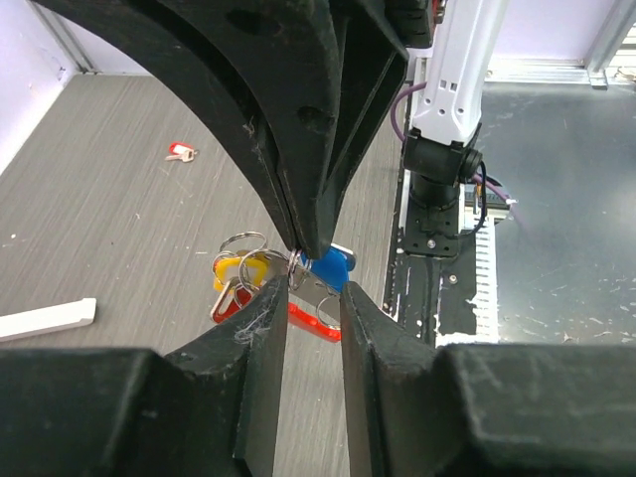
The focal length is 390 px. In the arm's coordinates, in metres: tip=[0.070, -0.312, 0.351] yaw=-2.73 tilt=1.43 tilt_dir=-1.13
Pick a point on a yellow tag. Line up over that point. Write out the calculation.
Yellow tag: at (226, 268)
Going straight down, the gripper lands at: (312, 284)
Error right in the picture ≈ -0.038 m
Error up in the picture ≈ 0.012 m
Picture right, in the arm's axes = (cos(yaw), sin(yaw)) = (cos(-2.73), sin(-2.73)) = (-0.916, -0.400)
Picture up, in the arm's axes = (-sin(yaw), cos(yaw)) = (0.400, -0.916)
Move = error right · picture right + error up · picture up = -0.038 · (-0.916, -0.400) + 0.012 · (0.400, -0.916) = (0.040, 0.004) m
New position = tip + move = (0.070, -0.312) + (0.040, 0.004) = (0.110, -0.308) m
Distance to move = √(0.040² + 0.004²) = 0.040 m
Lined up to begin with (within 0.02 m)? 0.040 ≥ 0.02, so no
